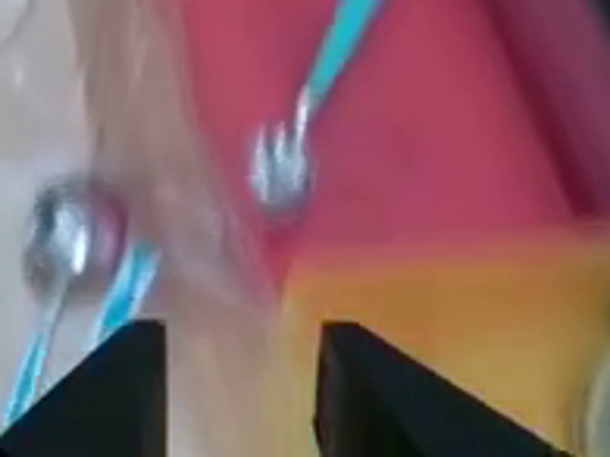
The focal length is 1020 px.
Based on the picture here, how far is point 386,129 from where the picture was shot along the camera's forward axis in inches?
20.03

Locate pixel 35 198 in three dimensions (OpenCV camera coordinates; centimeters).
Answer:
(-11.9, -1.3, 43.6)

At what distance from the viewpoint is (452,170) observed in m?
0.51

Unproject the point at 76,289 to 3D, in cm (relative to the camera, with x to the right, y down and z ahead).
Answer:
(-9.6, 2.5, 41.6)

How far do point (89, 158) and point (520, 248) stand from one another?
0.19 meters

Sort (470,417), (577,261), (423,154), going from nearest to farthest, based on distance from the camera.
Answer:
(470,417), (577,261), (423,154)

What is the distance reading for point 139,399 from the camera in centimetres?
8.5

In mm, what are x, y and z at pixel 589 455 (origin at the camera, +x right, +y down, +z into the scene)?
(114, 93, 442)

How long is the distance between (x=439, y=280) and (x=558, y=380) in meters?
0.09

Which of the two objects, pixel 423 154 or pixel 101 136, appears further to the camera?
pixel 423 154

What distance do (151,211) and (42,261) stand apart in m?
0.06

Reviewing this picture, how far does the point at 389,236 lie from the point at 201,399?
122 millimetres

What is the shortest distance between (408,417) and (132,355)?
1.04 inches

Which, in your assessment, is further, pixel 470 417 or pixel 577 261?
pixel 577 261

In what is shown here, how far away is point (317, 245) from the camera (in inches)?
18.27

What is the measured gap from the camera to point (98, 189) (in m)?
0.44

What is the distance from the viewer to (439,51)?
54.4 centimetres

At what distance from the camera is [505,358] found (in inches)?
18.11

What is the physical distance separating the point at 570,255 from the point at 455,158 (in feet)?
0.35

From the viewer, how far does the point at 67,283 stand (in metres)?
0.42

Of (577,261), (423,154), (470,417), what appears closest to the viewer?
(470,417)

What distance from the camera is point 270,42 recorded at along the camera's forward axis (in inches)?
20.30

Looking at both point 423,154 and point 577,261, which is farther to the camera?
point 423,154
